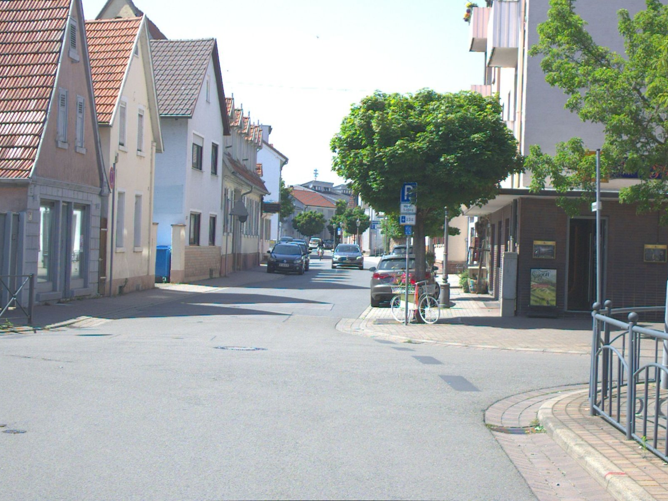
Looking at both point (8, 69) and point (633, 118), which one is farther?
point (8, 69)

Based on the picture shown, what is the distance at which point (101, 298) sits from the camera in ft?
116

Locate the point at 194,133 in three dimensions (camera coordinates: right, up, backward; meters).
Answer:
(-4.91, 4.10, -50.38)

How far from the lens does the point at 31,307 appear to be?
3011 cm

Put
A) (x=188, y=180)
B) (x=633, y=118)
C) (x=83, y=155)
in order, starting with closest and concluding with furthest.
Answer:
1. (x=633, y=118)
2. (x=83, y=155)
3. (x=188, y=180)

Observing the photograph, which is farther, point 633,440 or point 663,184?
point 663,184

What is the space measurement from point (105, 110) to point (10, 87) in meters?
3.80

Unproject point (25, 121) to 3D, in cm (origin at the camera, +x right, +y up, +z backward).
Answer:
(-684, 284, -3160)

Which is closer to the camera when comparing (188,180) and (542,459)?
(542,459)

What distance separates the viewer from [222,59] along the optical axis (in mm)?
54935

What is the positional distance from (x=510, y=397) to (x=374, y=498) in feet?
22.3

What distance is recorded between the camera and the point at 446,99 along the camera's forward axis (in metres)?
30.8

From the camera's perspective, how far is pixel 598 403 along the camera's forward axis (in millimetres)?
14849

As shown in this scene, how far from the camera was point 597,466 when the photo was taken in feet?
34.2

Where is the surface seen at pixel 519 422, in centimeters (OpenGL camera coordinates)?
(181, -166, -1392)

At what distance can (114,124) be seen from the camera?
37479mm

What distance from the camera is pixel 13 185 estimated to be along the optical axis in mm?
30723

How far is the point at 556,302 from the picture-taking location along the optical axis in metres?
32.5

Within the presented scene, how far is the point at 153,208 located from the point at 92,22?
30.3 ft

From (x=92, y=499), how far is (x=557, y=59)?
68.3ft

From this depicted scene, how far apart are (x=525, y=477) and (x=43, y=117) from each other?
2331cm

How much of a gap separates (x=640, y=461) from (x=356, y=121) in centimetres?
2207

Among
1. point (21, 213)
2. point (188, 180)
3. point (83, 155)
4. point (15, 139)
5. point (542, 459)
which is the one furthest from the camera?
point (188, 180)
